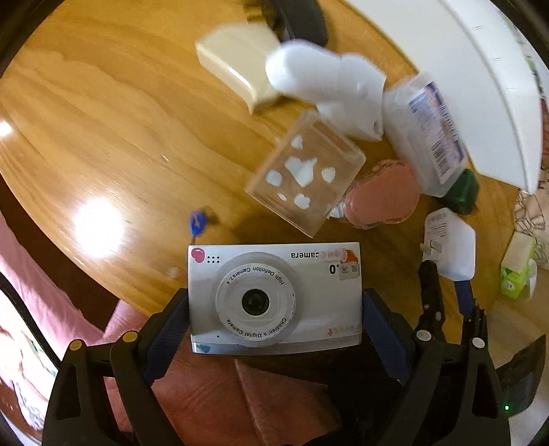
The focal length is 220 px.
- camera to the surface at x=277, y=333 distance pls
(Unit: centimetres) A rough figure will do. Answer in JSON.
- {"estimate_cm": 9}
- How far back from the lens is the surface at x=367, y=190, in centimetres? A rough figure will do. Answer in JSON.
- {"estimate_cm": 12}
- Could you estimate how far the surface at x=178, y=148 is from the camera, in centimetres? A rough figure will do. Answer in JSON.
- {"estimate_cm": 13}
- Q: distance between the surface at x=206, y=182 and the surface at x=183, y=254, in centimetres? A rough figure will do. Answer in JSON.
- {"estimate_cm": 5}
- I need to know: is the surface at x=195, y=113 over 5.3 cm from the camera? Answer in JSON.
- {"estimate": true}
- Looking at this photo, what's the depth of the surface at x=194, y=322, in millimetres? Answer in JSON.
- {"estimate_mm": 95}
